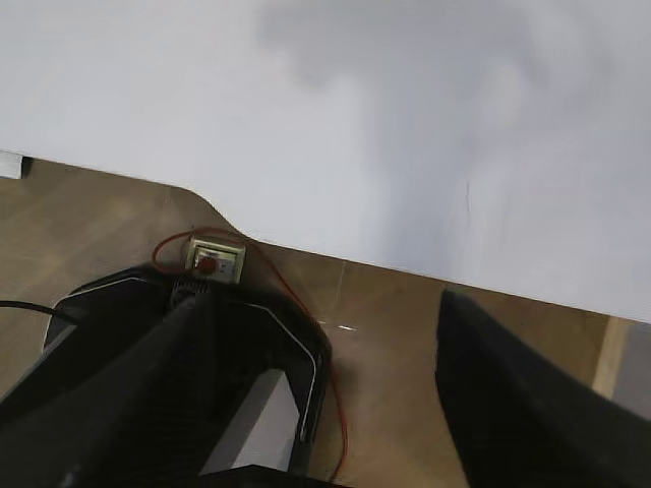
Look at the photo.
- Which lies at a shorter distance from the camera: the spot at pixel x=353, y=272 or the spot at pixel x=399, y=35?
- The spot at pixel x=399, y=35
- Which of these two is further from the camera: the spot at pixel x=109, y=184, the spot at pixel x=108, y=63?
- The spot at pixel x=109, y=184
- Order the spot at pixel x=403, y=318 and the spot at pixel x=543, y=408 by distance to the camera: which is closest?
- The spot at pixel x=543, y=408
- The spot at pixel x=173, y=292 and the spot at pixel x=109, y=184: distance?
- Approximately 31.0 cm
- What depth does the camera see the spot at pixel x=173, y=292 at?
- Approximately 97.0 cm
